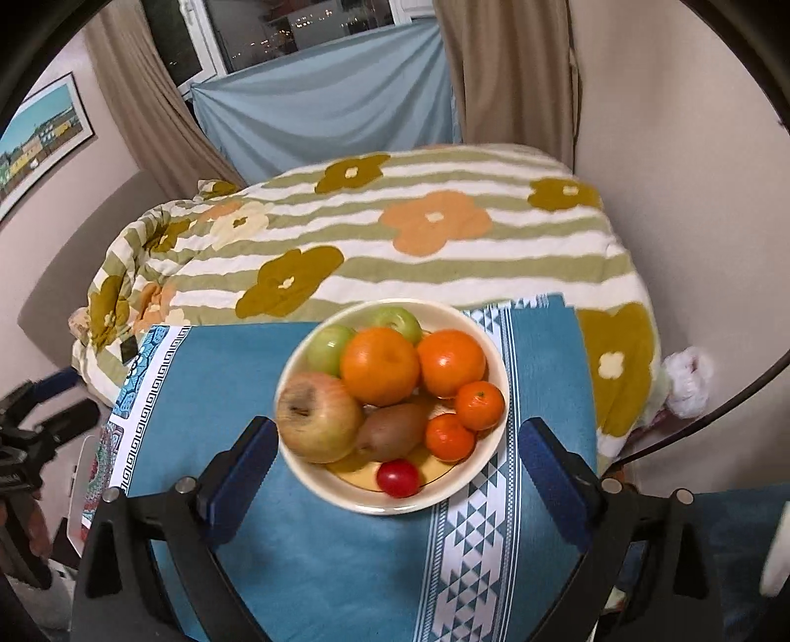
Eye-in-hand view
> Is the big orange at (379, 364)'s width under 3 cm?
Nope
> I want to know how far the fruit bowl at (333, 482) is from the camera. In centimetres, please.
21.7 cm
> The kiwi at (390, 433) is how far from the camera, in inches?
7.5 in
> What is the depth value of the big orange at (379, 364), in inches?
8.1 in
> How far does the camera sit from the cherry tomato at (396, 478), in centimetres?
20.0 cm
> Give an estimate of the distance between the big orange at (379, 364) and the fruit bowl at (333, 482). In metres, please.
0.105 m
